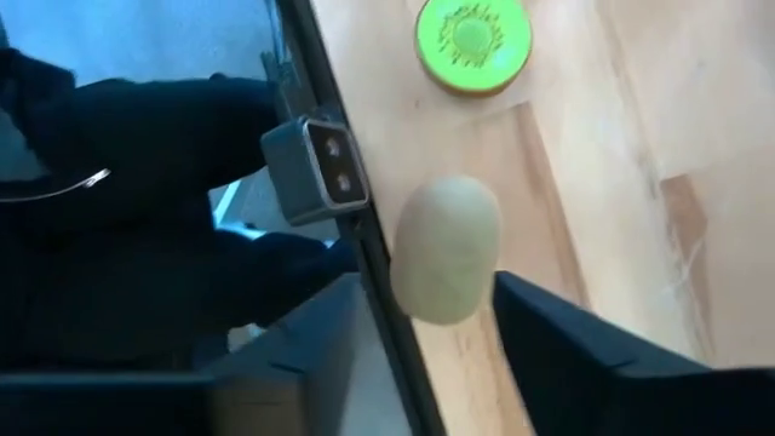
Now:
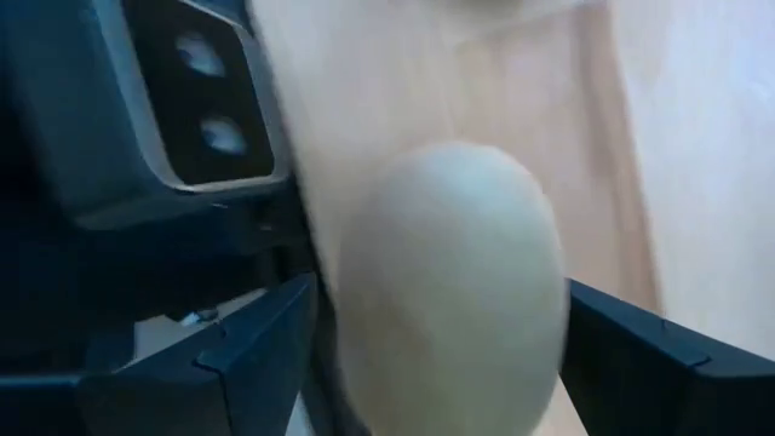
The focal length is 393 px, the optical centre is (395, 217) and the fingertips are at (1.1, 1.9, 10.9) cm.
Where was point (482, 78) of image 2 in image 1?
[469, 143]
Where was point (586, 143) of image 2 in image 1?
[526, 175]
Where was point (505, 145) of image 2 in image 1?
[481, 176]
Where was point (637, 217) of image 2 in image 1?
[559, 215]
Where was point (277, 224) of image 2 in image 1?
[363, 226]
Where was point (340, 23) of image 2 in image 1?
[393, 119]
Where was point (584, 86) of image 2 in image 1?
[522, 145]
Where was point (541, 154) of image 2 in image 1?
[503, 180]
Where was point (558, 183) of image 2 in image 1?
[513, 195]
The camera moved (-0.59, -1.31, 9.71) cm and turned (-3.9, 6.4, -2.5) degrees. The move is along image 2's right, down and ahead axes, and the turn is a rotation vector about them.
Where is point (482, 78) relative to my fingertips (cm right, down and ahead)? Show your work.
In image 1: (469, 143)
Lens distortion: small
Without the rotation = (469, 143) rotated by (3.9, -6.4, 2.5) degrees = (429, 119)
Shift in x = 429 − 482 = -53 px
Pixels from centre = 429 − 395 = 34 px
Depth = (focal length × move right − pixels from centre × move ahead) / shift = (393 × (-0.59) − 34 × 9.71) / (-53) = (-231.87 − 330.14) / (-53) = -562.01 / (-53) = 10.6 cm
Right of the camera = (x − centre x) × depth / focal length = (482 − 395) × 10.6 / 393 = 2.3 cm
Down from the camera = (y − centre y) × depth / focal length = (78 − 217) × 10.6 / 393 = -3.7 cm
From the fingertips = (right, down, depth) − fingertips = (2.3, -3.7, 10.6) − (1.1, 1.9, 10.9) = (1.2, -5.6, -0.3) cm
Would the fingertips close on that exact spot? no
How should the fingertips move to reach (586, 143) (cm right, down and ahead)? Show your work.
In image 1: (526, 175)
Lens distortion: small
Without the rotation = (526, 175) rotated by (3.9, -6.4, 2.5) degrees = (482, 154)
Shift in x = 482 − 586 = -104 px
Pixels from centre = 482 − 395 = 87 px
Depth = (focal length × move right − pixels from centre × move ahead) / shift = (393 × (-0.59) − 87 × 9.71) / (-104) = (-231.87 − 844.77) / (-104) = -1076.64 / (-104) = 10.4 cm
Right of the camera = (x − centre x) × depth / focal length = (586 − 395) × 10.4 / 393 = 5.1 cm
Down from the camera = (y − centre y) × depth / focal length = (143 − 217) × 10.4 / 393 = -2.0 cm
From the fingertips = (right, down, depth) − fingertips = (5.1, -2.0, 10.4) − (1.1, 1.9, 10.9) = (4.0, -3.9, -0.5) cm
Would the fingertips close on that exact spot? no
